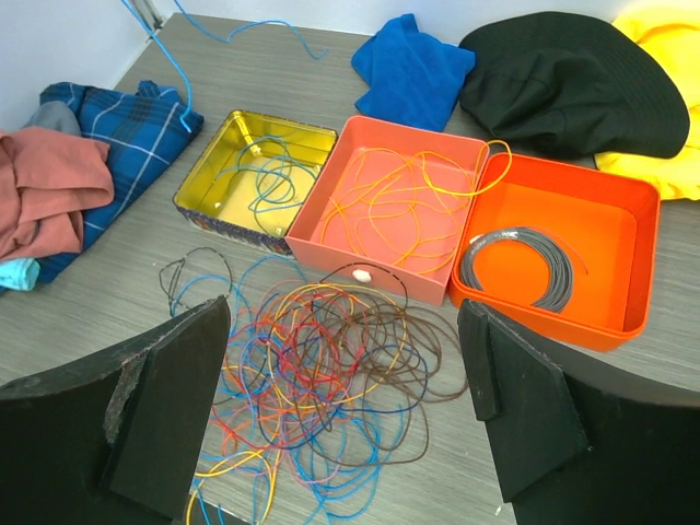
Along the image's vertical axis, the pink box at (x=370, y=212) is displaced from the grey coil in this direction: up.
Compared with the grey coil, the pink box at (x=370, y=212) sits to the left in the photo.
